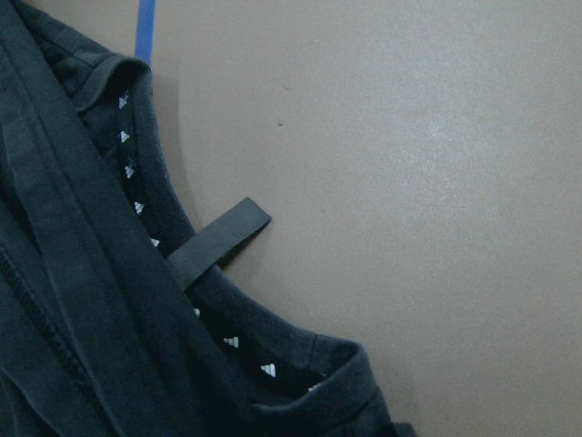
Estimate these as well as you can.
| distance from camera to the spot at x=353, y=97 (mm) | 210 |
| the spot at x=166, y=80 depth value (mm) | 227 |
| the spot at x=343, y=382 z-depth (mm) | 148 |
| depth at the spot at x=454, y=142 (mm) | 195 |
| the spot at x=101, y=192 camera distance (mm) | 186 |
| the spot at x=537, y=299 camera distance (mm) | 167 |
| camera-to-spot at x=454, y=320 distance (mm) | 168 |
